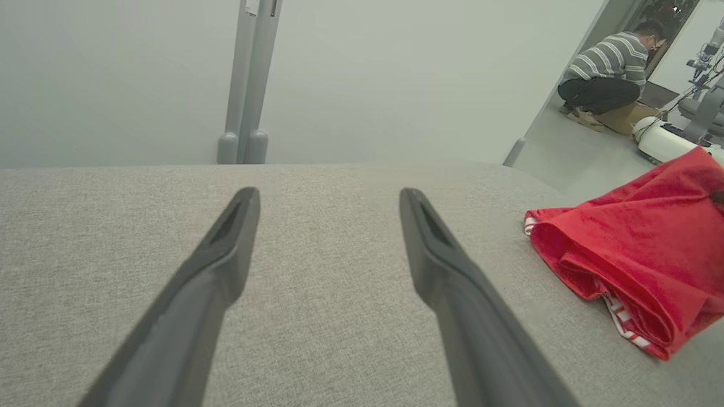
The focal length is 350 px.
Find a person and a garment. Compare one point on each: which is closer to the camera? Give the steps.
Person: pixel (612, 68), depth ~ 240.1 cm
Garment: pixel (644, 271), depth ~ 30.5 cm
Depths: 30.5 < 240.1
Closer to the camera: garment
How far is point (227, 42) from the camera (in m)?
0.57
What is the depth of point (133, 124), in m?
0.57
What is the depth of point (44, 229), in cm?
23.2
